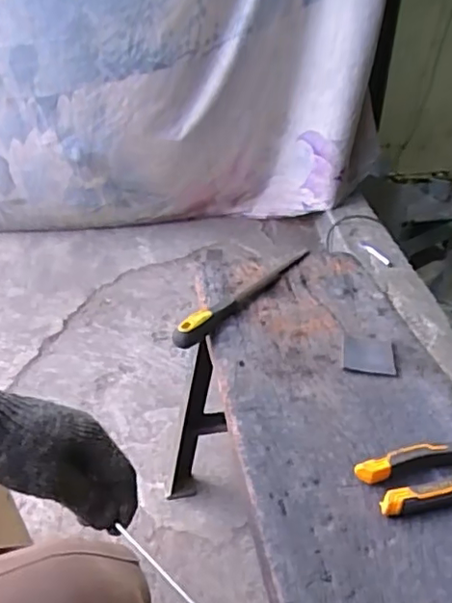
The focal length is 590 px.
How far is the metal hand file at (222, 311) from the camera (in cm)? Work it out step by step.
Endpoints: (177, 347), (302, 250)
Physical span: about 21.1 cm
Span in the image = sqrt((302 - 177)^2 + (347 - 250)^2) = 158 px
Depth = focal length * physical span / span in the image = 590 * 21.1 / 158 = 78.8 cm
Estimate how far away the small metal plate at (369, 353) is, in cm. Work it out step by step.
Endpoints: (342, 353), (395, 358)
Physical span: about 6.1 cm
Span in the image = sqrt((395 - 342)^2 + (358 - 353)^2) = 53 px
Depth = focal length * physical span / span in the image = 590 * 6.1 / 53 = 67.9 cm
